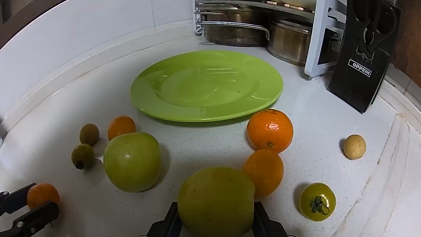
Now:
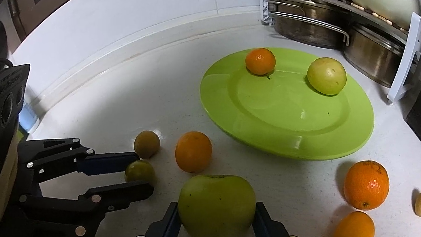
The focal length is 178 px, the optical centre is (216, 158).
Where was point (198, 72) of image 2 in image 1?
[134, 79]
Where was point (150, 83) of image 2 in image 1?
[96, 93]
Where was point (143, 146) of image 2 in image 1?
[87, 135]
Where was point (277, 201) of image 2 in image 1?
[189, 158]
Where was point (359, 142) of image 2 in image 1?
[263, 103]
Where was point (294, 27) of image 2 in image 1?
[221, 32]
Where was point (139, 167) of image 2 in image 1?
[82, 147]
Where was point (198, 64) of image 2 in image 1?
[135, 74]
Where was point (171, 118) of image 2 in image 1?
[110, 115]
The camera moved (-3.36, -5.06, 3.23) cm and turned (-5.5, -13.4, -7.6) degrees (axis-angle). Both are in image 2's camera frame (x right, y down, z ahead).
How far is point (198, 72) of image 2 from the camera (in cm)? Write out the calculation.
Same point in image 1: (134, 79)
Lens distortion: too large to triangulate
Estimated depth ≈ 25.7 cm
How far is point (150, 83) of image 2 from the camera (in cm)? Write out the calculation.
Same point in image 1: (96, 93)
Lens distortion: too large to triangulate
Estimated depth ≈ 26.2 cm
